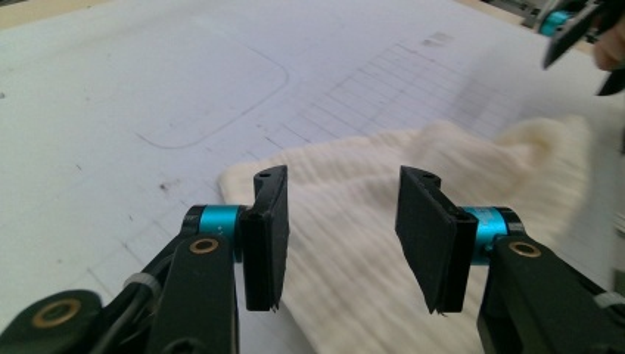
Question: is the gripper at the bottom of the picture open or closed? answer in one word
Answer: open

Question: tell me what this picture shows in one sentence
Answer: a black gripper with teal parts is held over a cream cloth on a white table with faint lines drawn on it, and part of another gripper shows at the top right.

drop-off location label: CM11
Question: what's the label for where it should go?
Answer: the drop-off location label is CM11.

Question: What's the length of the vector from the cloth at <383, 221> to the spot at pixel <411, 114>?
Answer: approximately 0.131 m

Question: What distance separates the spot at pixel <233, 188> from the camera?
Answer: approximately 0.212 m

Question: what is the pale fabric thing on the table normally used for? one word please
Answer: wiping

